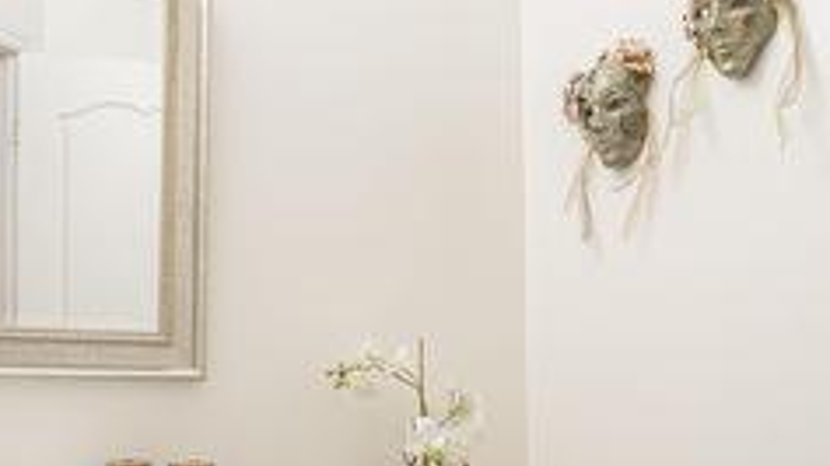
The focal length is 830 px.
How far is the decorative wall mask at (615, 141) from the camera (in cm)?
162.3
